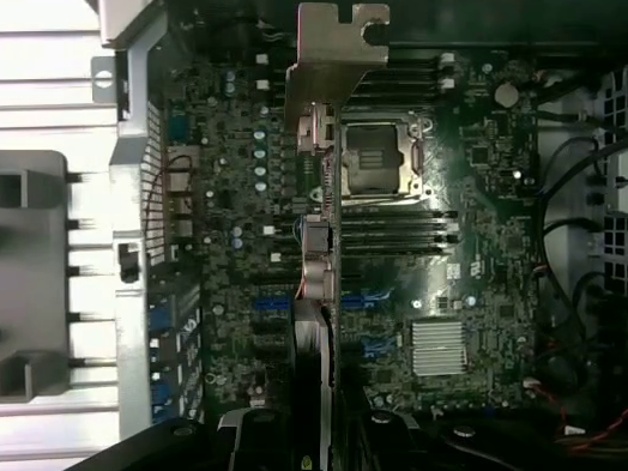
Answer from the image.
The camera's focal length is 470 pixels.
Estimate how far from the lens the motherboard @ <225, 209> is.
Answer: Roughly 38.3cm.
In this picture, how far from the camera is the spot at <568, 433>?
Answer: It's about 37.4cm away.
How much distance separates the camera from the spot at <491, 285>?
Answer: Maybe 40.4cm.
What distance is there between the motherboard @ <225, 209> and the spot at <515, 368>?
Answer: 28.0cm or so.
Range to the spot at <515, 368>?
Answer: The depth is 40.8cm.
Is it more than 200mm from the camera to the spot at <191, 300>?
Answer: yes
